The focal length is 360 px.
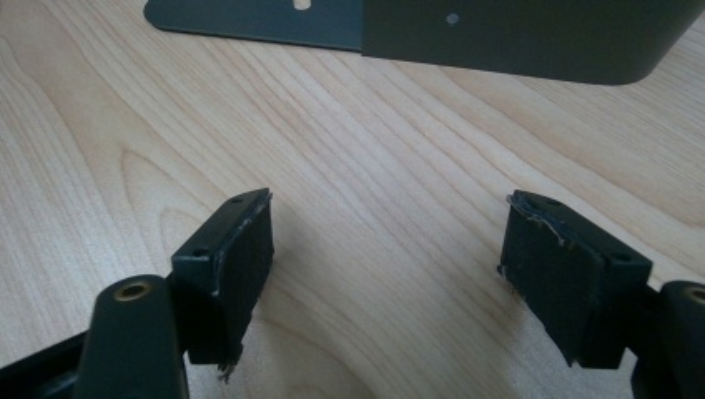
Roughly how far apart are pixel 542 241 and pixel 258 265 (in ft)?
0.202

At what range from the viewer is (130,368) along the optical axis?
4.7cm

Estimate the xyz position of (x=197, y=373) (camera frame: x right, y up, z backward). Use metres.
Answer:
(-0.038, -0.043, -0.088)

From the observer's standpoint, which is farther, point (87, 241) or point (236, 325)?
point (87, 241)

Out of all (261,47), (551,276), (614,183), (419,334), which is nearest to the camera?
(551,276)

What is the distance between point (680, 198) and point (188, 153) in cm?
16.2

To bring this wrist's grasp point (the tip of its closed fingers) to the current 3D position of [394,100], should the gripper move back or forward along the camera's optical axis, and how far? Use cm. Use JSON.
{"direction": "forward", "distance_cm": 2.3}

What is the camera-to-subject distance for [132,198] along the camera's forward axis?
0.379 feet

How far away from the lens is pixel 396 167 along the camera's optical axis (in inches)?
4.77

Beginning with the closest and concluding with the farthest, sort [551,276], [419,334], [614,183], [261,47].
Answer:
[551,276]
[419,334]
[614,183]
[261,47]

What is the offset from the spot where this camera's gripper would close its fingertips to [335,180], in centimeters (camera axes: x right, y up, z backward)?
(-1.4, 1.3, -0.6)

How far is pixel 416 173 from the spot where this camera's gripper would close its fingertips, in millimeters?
21

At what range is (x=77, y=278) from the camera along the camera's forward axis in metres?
0.103

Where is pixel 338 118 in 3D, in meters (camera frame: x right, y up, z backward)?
(-0.005, 0.029, -0.132)

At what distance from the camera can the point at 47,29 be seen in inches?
6.21

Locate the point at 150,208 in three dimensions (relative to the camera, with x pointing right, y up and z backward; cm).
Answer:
(-6.4, -0.3, -11.4)

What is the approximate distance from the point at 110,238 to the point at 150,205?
1.5cm

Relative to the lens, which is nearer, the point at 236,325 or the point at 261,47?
the point at 236,325

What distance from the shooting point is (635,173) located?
0.119 metres

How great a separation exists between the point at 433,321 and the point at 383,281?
0.017 m

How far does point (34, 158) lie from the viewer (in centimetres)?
12.3

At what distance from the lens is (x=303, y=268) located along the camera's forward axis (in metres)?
0.104

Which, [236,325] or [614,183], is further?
[614,183]

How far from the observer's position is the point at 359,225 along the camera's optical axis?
0.363ft

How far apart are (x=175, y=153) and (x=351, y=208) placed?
0.064 m

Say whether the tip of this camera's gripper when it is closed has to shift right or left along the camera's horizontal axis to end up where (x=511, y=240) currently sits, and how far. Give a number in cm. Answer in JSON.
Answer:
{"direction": "right", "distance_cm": 2.9}

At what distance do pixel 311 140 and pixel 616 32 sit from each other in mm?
111
